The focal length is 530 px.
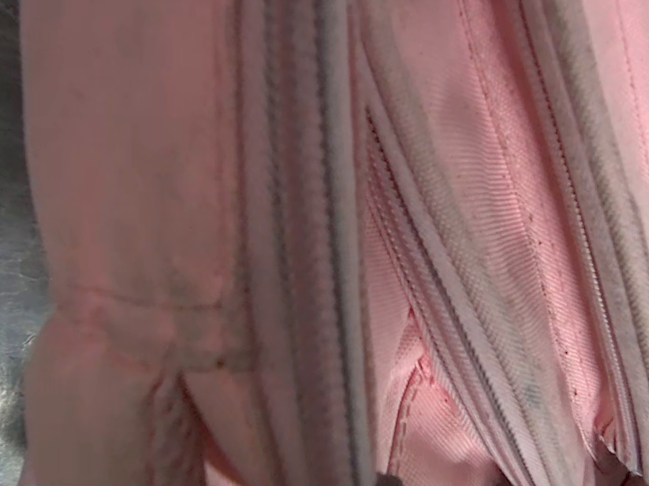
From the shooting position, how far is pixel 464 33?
0.289ft

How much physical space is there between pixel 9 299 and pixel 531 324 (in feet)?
0.42

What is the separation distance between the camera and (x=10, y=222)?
138mm

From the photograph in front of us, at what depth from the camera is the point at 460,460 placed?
0.13m

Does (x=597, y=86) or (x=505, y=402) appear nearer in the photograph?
(x=597, y=86)

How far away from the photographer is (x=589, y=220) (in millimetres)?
99

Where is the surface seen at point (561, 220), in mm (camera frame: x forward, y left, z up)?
(101, -47, 4)

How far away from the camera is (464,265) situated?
0.10 m

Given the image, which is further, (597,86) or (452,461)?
(452,461)

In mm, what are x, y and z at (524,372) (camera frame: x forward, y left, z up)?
(109, -42, -25)

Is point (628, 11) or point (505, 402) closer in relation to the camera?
point (628, 11)

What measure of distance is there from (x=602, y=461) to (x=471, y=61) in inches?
3.94

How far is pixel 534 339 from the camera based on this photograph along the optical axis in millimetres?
108

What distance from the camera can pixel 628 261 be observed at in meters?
0.10

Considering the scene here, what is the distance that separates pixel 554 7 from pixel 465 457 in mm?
98

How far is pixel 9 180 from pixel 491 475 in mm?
138

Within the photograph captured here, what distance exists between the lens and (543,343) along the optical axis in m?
0.11

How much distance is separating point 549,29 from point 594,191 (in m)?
0.03

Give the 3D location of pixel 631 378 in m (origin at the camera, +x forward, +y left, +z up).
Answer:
(0.114, -0.069, -0.028)

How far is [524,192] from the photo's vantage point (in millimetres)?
100
